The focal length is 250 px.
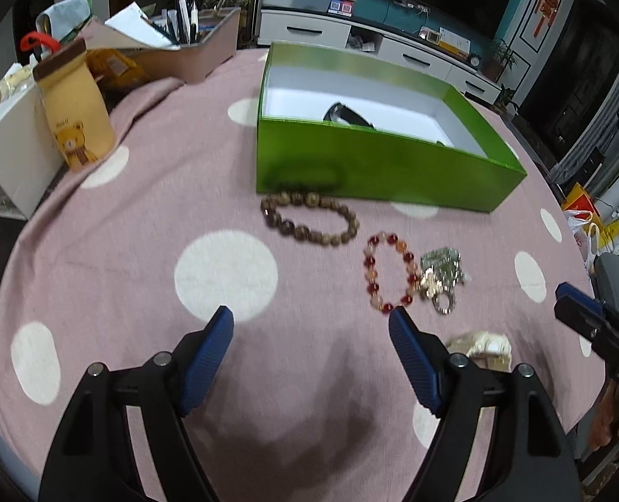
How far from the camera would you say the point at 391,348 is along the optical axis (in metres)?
0.159

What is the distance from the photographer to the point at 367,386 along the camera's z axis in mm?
143

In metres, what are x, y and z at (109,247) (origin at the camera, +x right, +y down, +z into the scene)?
(-0.157, -0.001, 0.153)

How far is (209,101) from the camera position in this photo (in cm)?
26.2

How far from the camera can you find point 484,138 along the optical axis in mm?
244

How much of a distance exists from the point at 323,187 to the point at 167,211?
129mm

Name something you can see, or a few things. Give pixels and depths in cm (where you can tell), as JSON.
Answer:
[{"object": "red bead bracelet", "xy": [390, 271]}, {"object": "brown bead bracelet", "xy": [310, 220]}, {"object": "yellow bear container", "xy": [77, 105]}, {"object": "green box", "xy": [376, 162], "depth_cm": 17.7}]

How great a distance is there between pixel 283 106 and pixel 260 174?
0.493 feet

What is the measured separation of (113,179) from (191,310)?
15.8cm

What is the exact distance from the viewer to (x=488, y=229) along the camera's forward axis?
0.237m

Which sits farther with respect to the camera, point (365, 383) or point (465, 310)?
point (465, 310)

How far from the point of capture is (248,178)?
0.208 metres

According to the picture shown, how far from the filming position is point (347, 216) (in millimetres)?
202

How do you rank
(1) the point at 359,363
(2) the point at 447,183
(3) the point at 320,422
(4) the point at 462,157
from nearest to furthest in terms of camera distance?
(3) the point at 320,422 → (1) the point at 359,363 → (4) the point at 462,157 → (2) the point at 447,183

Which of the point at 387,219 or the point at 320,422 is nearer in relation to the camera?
the point at 320,422

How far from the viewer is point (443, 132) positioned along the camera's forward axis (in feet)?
1.055

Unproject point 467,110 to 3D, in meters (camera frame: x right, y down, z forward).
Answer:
(0.222, -0.195, 0.263)
